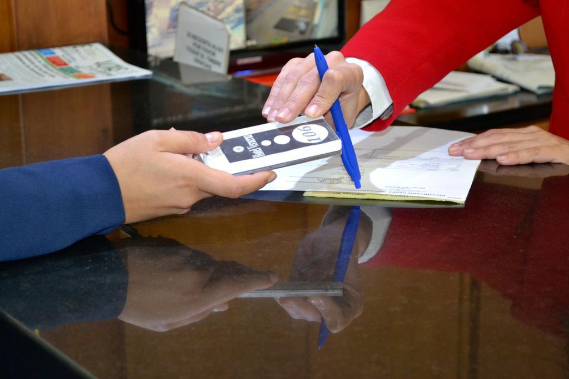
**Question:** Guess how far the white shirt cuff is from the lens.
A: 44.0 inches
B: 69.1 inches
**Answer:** A

